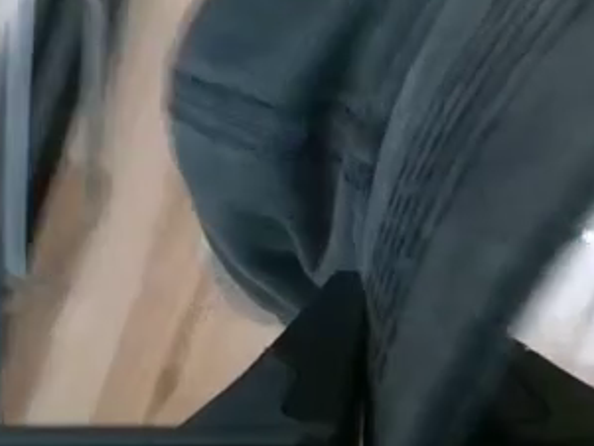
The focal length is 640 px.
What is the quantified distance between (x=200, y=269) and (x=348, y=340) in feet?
0.529

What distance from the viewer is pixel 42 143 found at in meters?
0.230

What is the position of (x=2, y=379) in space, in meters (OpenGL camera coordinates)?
(-0.115, -0.061, -0.256)

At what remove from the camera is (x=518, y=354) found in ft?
0.240

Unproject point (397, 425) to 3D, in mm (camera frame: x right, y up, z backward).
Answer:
(11, -23, -73)

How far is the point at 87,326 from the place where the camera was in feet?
0.806

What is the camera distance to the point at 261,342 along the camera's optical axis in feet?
0.767

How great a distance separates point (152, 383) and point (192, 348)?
0.022m

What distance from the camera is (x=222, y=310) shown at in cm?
23.5

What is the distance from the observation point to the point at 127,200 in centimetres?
23.3

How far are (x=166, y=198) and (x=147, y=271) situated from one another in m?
0.028

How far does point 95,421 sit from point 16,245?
0.074m

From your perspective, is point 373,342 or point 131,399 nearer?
point 373,342

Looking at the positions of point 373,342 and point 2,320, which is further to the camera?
point 2,320

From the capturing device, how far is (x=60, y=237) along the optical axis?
0.789 feet

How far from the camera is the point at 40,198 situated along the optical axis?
0.238 metres

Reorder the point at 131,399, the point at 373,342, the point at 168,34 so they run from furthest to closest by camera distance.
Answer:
the point at 131,399, the point at 168,34, the point at 373,342

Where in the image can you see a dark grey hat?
[478, 89]
